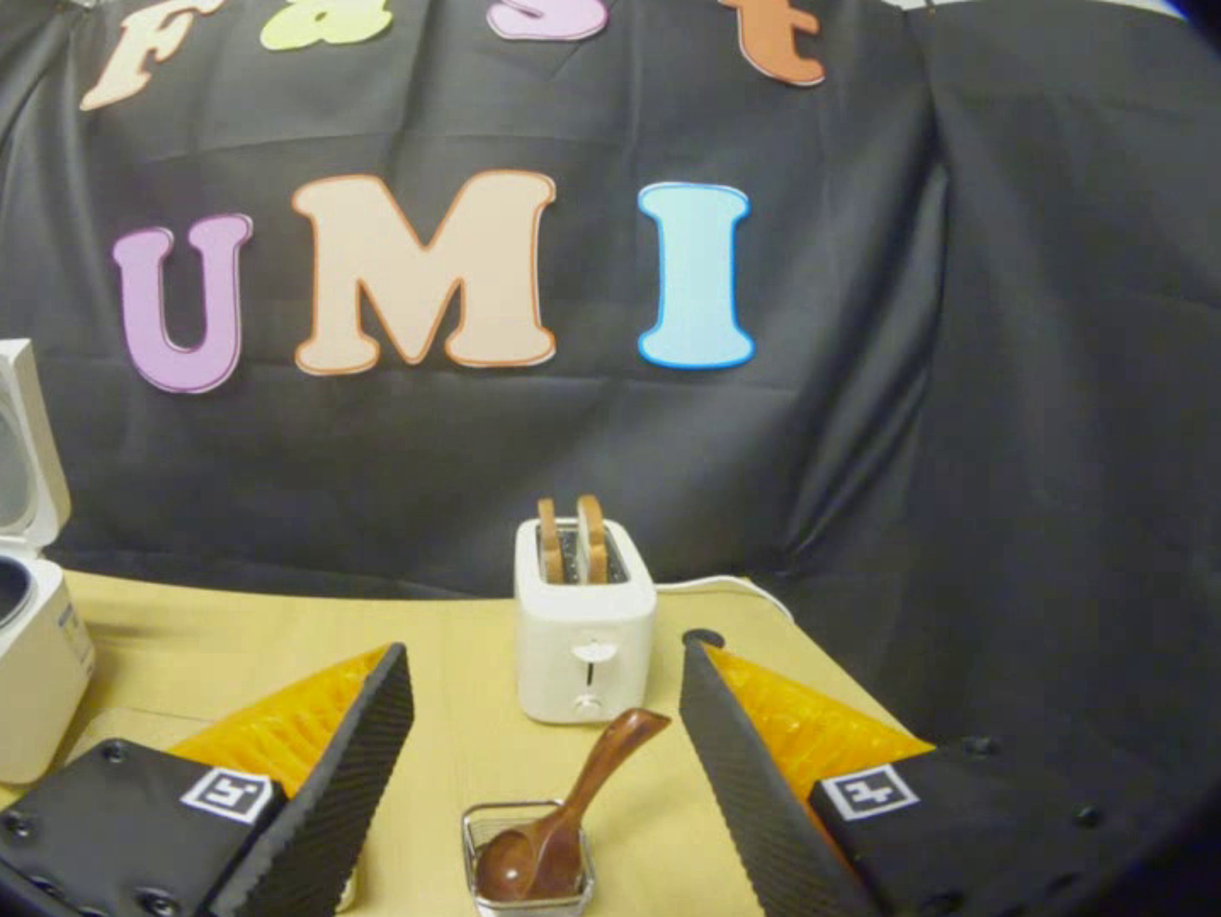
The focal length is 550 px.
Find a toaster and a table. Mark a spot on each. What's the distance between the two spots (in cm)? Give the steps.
Toaster: at (585, 623), depth ≈ 43.6 cm
Table: at (249, 645), depth ≈ 54.4 cm
Difference in the image plane ≈ 41.4 cm
Depth difference = 54.4 - 43.6 = 10.8 cm
Distance = sqrt(difference in the image plane^2 + depth difference^2) = sqrt(41.4^2 + 10.8^2) = 42.8 cm
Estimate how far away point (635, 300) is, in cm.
76.1
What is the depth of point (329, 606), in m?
0.662
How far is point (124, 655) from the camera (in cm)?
45.8
